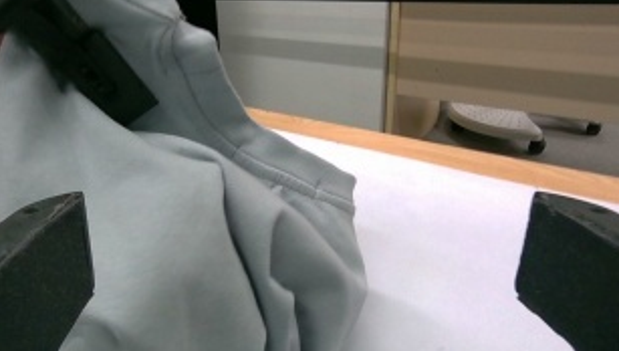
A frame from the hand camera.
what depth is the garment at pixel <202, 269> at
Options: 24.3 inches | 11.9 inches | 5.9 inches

5.9 inches

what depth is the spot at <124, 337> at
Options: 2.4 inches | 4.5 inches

4.5 inches

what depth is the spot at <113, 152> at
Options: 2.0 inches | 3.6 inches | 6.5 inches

6.5 inches

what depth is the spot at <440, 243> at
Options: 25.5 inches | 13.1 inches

13.1 inches

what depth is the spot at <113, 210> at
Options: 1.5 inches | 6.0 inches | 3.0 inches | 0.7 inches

6.0 inches

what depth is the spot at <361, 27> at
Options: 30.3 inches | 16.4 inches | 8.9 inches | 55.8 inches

55.8 inches

